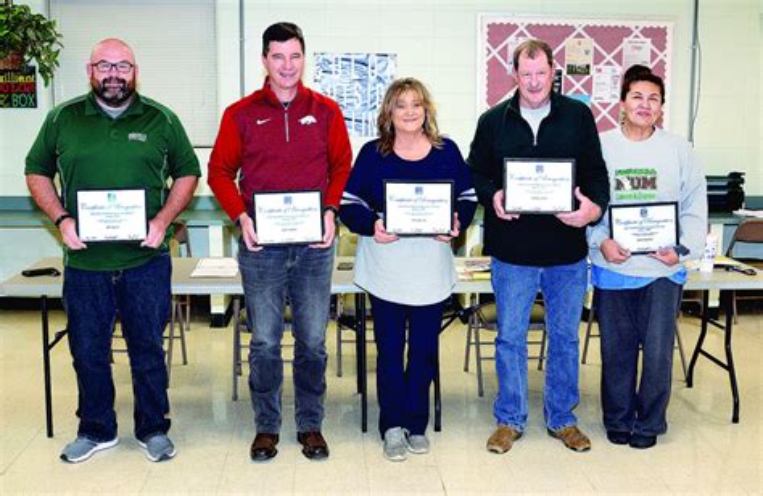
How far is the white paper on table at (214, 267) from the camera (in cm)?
441.8
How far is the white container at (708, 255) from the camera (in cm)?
446.9
